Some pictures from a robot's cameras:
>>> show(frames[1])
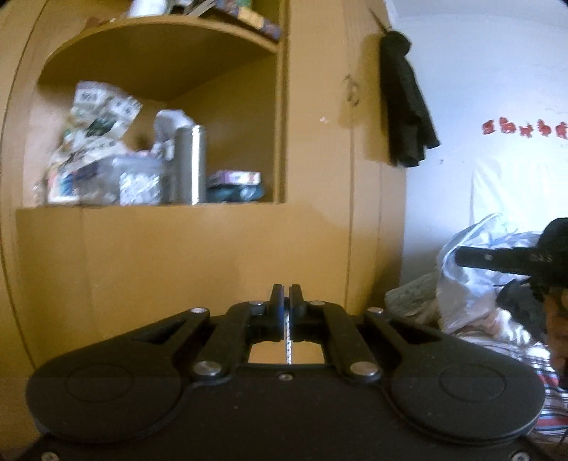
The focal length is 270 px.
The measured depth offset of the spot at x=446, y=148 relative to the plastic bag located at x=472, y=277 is 88 cm.
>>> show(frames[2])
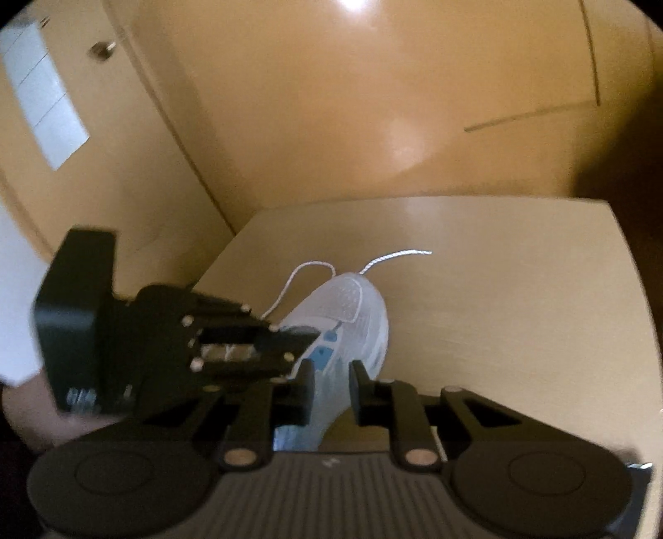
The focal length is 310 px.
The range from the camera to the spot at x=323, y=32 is 32 cm.
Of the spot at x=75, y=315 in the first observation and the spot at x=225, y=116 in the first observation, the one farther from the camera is the spot at x=225, y=116 in the first observation.
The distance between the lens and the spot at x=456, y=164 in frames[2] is 45 cm.
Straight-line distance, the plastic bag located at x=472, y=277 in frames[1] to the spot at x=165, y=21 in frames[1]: 118 cm.
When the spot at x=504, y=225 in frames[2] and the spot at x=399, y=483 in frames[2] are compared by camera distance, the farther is the spot at x=504, y=225 in frames[2].
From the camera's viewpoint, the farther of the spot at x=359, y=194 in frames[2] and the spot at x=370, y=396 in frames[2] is the spot at x=359, y=194 in frames[2].
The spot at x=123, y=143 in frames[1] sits 60 cm from the camera.
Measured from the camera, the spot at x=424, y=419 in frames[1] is 4 cm away.
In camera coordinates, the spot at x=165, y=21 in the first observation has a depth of 35 cm.
